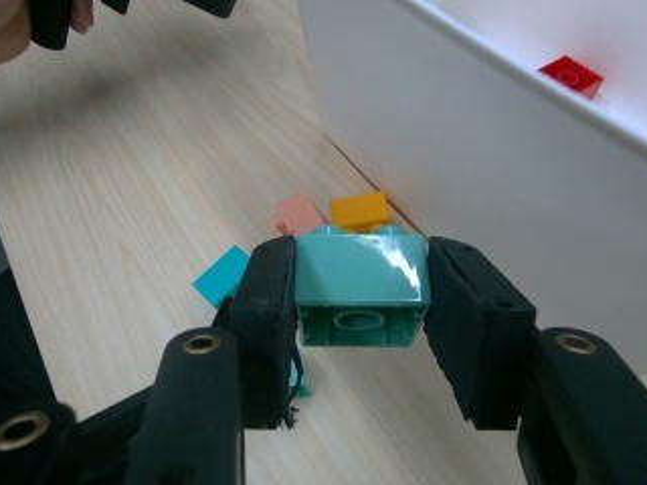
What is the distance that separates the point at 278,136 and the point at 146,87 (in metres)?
0.131

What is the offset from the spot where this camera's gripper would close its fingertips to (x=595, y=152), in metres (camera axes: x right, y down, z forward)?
(0.066, -0.031, 0.007)

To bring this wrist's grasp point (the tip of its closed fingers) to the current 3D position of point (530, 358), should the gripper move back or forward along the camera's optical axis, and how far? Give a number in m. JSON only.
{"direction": "back", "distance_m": 0.040}

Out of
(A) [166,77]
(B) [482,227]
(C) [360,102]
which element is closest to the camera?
(B) [482,227]

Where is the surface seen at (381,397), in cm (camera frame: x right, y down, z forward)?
(2.9, 7.9, 22.4)

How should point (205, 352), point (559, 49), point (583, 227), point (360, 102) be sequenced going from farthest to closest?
point (559, 49)
point (360, 102)
point (583, 227)
point (205, 352)

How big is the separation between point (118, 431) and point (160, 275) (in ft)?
0.721

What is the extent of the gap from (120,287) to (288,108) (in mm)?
175

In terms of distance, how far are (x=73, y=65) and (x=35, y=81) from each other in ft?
0.115

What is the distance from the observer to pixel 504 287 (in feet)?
0.256

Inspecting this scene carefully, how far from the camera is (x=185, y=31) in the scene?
394 millimetres

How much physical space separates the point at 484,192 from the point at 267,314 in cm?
13.1

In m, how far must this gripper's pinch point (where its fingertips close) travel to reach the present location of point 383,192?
0.142

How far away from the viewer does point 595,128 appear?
114 millimetres

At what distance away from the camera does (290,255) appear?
0.095 meters

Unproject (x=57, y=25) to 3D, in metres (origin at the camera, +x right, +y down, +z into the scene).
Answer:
(-0.187, -0.153, 0.306)

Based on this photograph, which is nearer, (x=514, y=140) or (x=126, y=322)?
(x=514, y=140)

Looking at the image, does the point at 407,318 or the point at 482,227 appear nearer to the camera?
the point at 407,318

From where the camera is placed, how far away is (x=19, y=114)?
0.361m

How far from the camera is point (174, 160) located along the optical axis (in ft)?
1.043

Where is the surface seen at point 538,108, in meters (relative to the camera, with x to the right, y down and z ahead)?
(0.062, -0.039, 0.126)

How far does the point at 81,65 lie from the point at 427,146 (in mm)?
344

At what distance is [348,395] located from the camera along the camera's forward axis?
0.741ft

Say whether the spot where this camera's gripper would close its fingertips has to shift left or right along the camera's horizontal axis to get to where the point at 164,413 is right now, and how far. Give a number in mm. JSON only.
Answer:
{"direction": "left", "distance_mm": 28}

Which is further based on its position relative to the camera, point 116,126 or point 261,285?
point 116,126

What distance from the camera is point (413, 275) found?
0.098 m

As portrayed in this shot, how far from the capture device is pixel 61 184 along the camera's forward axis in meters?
0.318
